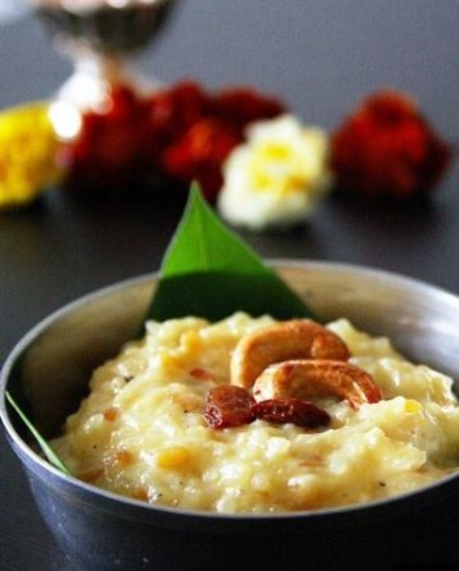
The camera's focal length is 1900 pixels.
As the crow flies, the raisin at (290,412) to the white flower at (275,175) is 160 mm.
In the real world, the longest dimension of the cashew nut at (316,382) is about 25 mm.
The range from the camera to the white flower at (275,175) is 531 mm.
